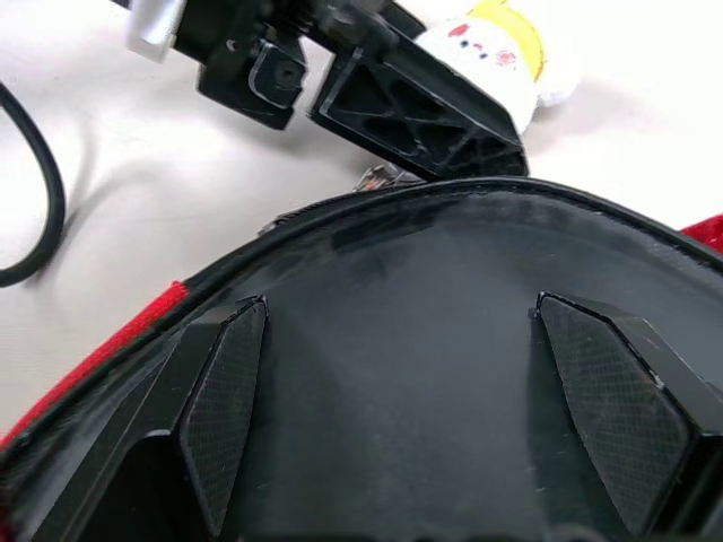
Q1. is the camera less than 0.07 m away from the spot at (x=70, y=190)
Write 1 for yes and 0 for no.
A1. 0

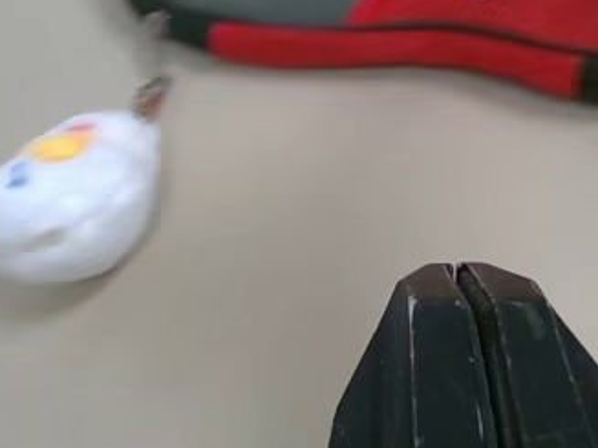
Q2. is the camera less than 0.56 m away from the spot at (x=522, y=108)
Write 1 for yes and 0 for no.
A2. 1

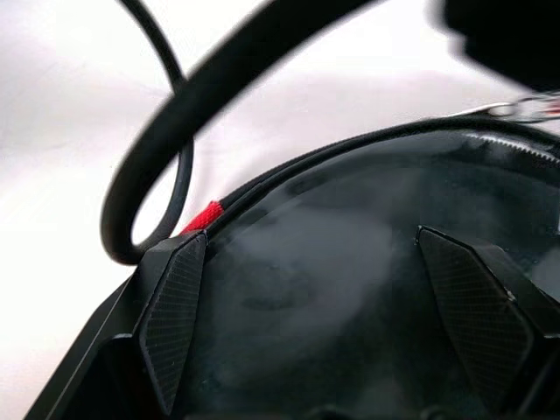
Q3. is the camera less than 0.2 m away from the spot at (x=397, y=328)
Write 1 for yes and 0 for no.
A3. 1

